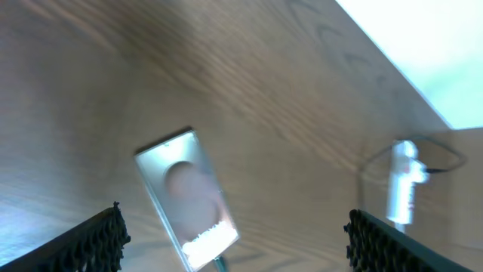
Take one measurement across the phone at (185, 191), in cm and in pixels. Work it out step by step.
True size ~ 16.5 cm
Endpoints: (161, 140), (216, 257)
Apparent size = sqrt((216 - 161)**2 + (257 - 140)**2) = 129 px
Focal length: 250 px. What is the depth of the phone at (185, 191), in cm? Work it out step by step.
Distance = focal length * true size / apparent size = 250 * 16.5 / 129 = 32.0 cm
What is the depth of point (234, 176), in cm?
35.0
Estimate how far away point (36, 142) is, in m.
0.227
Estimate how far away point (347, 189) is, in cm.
50.4
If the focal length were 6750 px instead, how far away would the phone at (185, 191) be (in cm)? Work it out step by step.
Distance = focal length * true size / apparent size = 6750 * 16.5 / 129 = 863.4 cm
